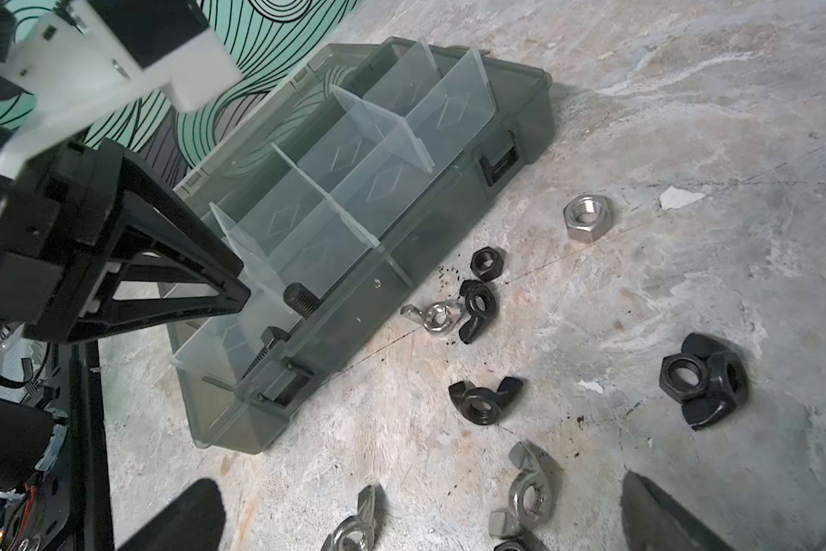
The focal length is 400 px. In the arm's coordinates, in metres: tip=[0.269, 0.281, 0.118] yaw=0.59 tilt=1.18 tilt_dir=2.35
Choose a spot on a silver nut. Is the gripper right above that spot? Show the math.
Silver nut: pixel (586, 212)
Going straight down, the gripper lands at: (514, 547)
Error right in the image ≈ 0.069 m
Error up in the image ≈ 0.156 m
Image right, in the arm's axes = (cos(yaw), sin(yaw)) = (cos(0.59), sin(0.59)) = (0.831, 0.556)
Image up, in the arm's axes = (-sin(yaw), cos(yaw)) = (-0.556, 0.831)
Move = error right * image right + error up * image up = 0.069 * (0.831, 0.556) + 0.156 * (-0.556, 0.831) = (-0.029, 0.168) m
Target = tip + move = (0.269, 0.281) + (-0.029, 0.168) = (0.240, 0.449) m
Distance to move = sqrt((-0.029)^2 + 0.168^2) = 0.170 m
Lined up (within 0.02 m)? 0.170 >= 0.02, so no
